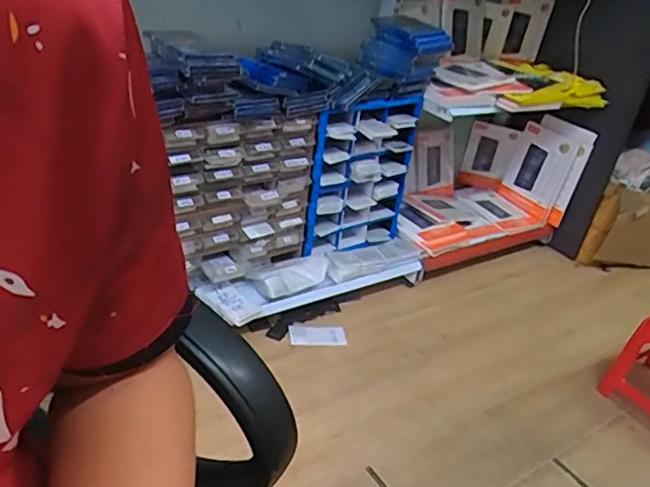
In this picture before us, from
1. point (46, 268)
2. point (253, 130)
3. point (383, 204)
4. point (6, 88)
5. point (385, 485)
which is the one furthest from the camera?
point (383, 204)

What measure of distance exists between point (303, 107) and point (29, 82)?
4.221 feet

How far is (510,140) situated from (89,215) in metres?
2.26

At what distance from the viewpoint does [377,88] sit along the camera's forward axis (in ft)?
5.32

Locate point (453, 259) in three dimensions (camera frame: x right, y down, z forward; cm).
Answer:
(40.4, 5.1, 183.5)

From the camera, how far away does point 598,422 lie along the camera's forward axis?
4.717 ft

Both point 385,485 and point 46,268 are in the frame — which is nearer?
point 46,268

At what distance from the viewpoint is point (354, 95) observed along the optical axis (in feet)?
4.98

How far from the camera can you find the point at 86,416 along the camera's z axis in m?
0.35

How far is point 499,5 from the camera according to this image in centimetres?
216.9

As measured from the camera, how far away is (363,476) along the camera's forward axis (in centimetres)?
121.0

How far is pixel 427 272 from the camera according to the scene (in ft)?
6.01

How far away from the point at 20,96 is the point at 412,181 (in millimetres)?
1994

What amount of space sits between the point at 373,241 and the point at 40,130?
1648mm

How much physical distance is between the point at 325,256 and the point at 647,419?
2.987ft

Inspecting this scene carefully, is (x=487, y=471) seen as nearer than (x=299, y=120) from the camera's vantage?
Yes

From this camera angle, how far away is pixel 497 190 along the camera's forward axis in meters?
2.29

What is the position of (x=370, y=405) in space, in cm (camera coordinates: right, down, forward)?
(10.9, 38.8, 139.1)

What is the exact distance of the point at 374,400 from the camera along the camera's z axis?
140.8 centimetres

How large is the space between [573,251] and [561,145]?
0.50 meters

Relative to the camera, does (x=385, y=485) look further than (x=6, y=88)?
Yes

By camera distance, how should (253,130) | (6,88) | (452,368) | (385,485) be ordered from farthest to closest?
1. (452,368)
2. (253,130)
3. (385,485)
4. (6,88)

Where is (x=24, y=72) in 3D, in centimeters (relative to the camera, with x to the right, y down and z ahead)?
(-10.9, -6.2, 21.2)
